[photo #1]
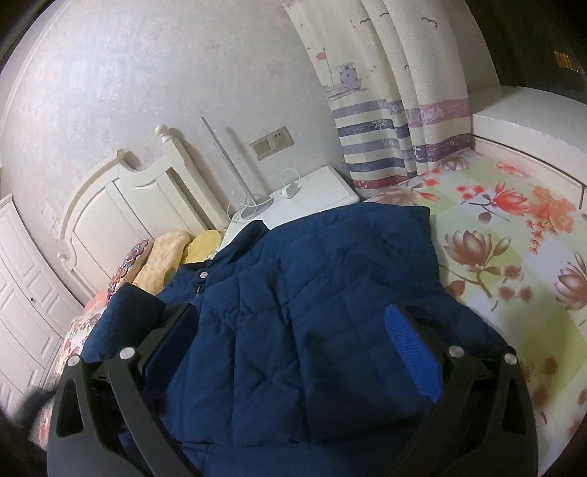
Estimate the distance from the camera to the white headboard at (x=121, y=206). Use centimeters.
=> Approximately 91.3 centimetres
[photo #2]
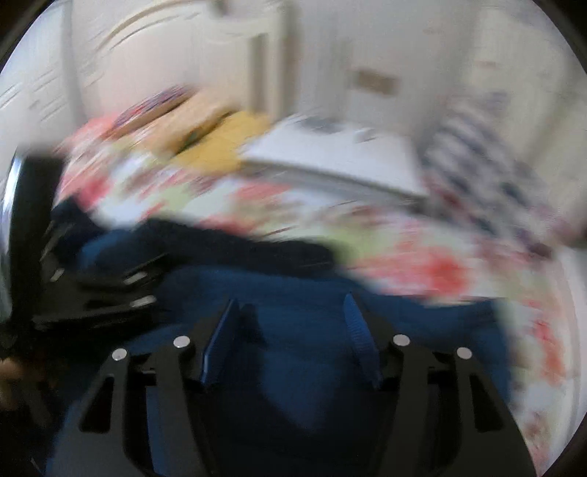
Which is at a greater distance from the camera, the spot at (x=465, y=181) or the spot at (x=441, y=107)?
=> The spot at (x=441, y=107)
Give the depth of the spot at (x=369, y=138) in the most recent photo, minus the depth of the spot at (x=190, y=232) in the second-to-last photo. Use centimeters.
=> -32.0 centimetres
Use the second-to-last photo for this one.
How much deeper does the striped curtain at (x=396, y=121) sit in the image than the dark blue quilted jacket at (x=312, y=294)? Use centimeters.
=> Approximately 23.5 centimetres
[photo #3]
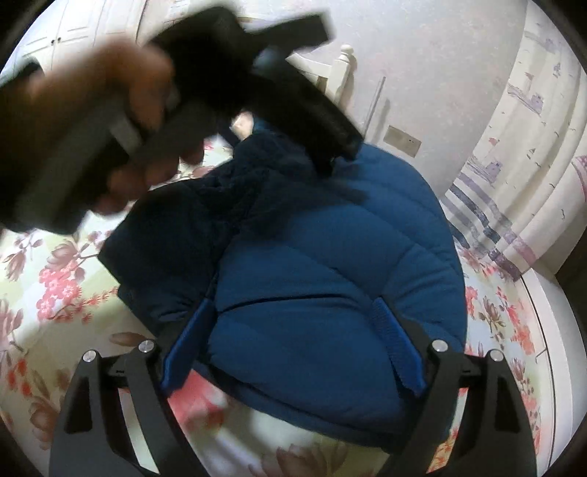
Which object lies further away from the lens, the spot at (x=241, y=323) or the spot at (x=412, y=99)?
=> The spot at (x=412, y=99)
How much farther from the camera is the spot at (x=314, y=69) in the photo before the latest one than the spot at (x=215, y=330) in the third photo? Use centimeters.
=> 56.8 centimetres
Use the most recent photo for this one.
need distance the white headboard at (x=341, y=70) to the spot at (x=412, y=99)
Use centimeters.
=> Approximately 33.5 centimetres
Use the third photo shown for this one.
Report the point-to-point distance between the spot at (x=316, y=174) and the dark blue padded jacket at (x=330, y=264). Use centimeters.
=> Approximately 7.7 centimetres
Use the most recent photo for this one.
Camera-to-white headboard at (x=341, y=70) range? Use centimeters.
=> Approximately 76.7 centimetres
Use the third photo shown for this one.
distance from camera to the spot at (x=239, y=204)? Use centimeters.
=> Approximately 14.9 centimetres
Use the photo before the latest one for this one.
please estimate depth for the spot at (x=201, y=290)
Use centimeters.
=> Approximately 13.9 centimetres
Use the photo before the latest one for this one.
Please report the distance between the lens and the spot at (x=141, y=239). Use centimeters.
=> Approximately 15.9 centimetres
